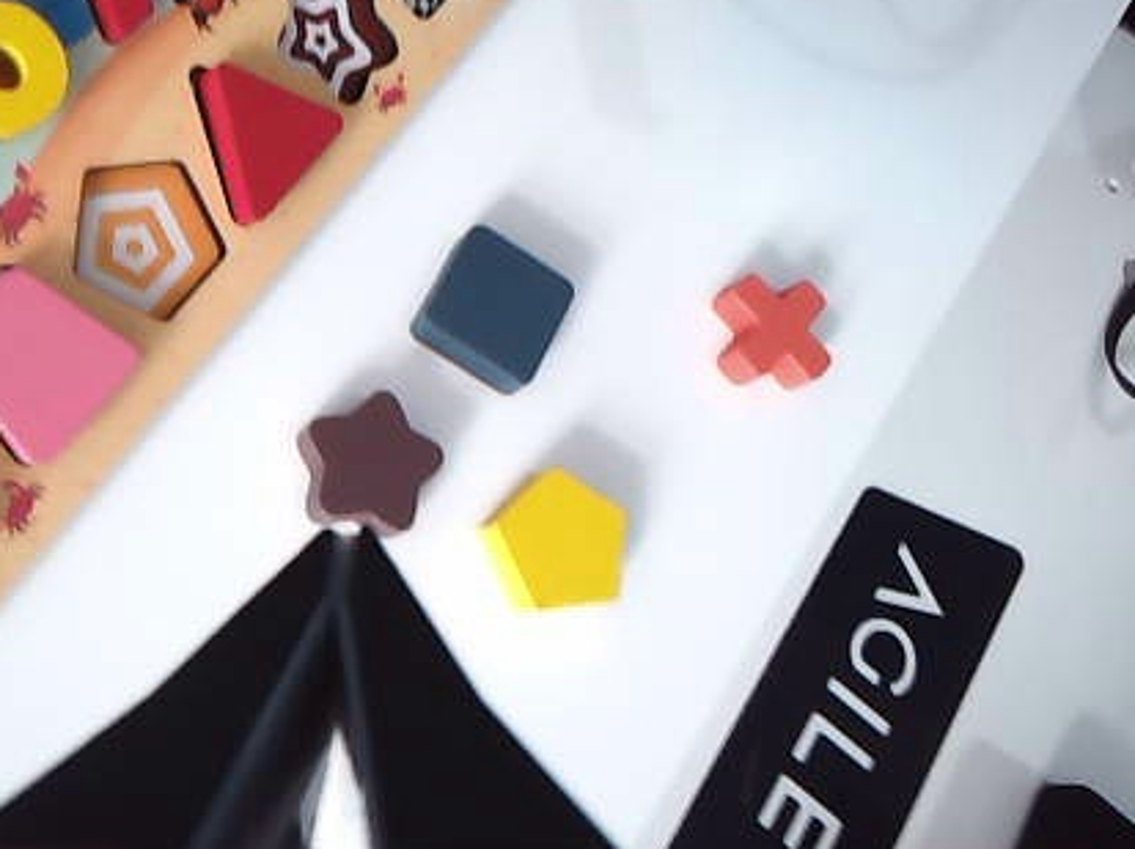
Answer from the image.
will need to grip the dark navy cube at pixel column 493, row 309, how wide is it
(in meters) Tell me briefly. 0.032 meters or so.
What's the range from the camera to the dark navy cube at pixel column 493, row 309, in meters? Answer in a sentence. The depth is 0.310 meters.
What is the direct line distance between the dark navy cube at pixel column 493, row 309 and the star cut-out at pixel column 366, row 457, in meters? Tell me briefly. Roughly 0.052 meters in a straight line.
